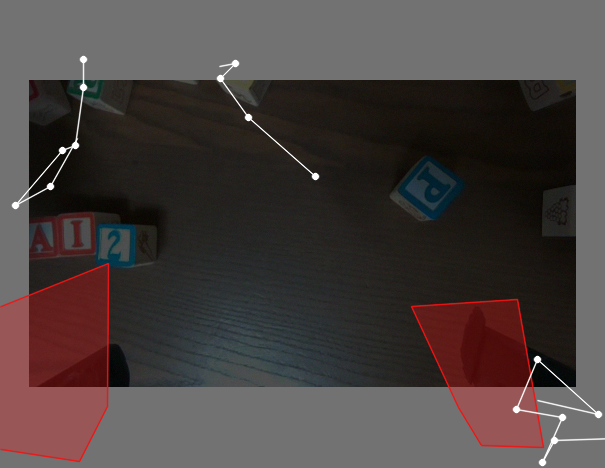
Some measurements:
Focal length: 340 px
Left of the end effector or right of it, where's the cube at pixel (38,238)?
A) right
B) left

B) left

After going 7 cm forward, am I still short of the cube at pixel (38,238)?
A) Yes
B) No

A) Yes

